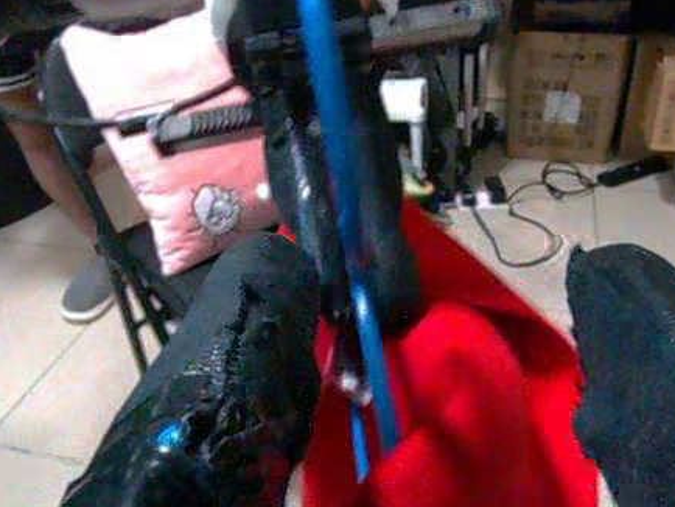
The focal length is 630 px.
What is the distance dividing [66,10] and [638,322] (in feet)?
0.850

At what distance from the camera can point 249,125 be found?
0.197 m

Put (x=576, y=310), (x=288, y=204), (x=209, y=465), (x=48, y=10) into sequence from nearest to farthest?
(x=209, y=465) → (x=576, y=310) → (x=288, y=204) → (x=48, y=10)

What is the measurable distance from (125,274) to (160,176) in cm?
17.0

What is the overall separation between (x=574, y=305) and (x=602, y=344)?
15 millimetres

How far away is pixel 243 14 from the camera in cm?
18.7

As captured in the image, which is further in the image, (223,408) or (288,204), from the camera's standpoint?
(288,204)

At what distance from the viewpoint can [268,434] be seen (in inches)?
2.72

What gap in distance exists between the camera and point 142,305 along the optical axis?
1000 mm

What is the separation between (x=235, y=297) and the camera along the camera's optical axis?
0.078m

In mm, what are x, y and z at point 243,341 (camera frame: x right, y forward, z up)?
(-10, 73, -10)

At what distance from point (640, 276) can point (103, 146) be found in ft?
3.730

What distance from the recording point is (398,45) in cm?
18.7

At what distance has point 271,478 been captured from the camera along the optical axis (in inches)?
2.74

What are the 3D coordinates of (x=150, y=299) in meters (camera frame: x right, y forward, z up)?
(-0.292, 1.020, -0.070)

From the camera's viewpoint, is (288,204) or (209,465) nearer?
(209,465)

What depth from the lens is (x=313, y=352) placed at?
0.287 feet

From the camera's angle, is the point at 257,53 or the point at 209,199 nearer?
the point at 257,53

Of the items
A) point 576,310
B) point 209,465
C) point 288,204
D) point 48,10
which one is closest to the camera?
point 209,465

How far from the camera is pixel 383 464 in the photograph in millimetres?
118

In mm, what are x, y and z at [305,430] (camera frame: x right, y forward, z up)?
(-4, 78, -21)
